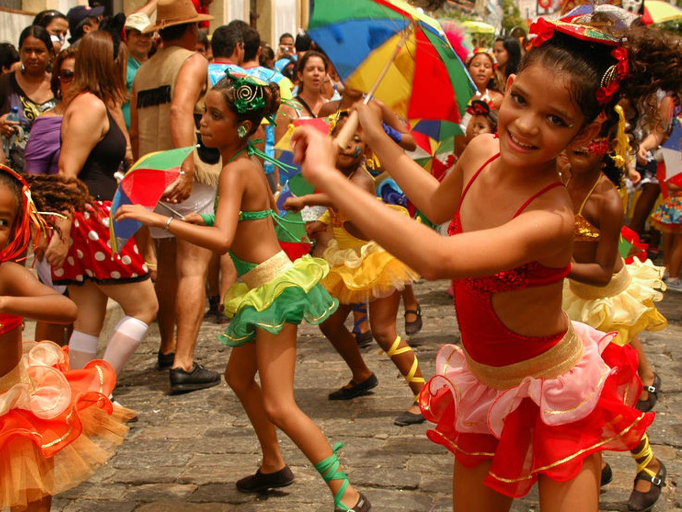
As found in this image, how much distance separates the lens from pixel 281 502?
4737 mm

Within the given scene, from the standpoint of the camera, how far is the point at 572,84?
2654 millimetres

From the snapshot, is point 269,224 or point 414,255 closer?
point 414,255

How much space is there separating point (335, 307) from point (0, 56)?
5.47 m

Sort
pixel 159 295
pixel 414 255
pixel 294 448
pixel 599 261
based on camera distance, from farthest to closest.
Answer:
pixel 159 295 → pixel 294 448 → pixel 599 261 → pixel 414 255

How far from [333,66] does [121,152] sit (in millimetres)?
3514

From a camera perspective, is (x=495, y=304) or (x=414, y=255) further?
(x=495, y=304)

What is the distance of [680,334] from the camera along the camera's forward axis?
826 cm

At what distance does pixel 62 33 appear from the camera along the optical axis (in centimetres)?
915

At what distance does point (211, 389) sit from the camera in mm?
6659

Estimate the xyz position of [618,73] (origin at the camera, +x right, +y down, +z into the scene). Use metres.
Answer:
(0.77, -0.51, 2.73)

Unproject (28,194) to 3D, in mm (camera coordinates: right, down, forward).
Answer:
(-1150, -227, 3633)

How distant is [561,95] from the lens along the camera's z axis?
2.65 meters

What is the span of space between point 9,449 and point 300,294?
159cm

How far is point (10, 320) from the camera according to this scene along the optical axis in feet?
11.6

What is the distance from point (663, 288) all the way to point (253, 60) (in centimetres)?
580

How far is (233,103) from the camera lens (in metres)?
4.59

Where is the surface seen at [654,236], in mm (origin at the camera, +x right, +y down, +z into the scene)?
(3970, -244, 12369)

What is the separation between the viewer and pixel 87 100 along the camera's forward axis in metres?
6.10

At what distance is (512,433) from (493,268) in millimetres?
725

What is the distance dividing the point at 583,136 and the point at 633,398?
916 mm

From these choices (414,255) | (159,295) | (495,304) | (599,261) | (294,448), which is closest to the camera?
(414,255)

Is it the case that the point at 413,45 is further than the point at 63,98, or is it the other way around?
the point at 63,98
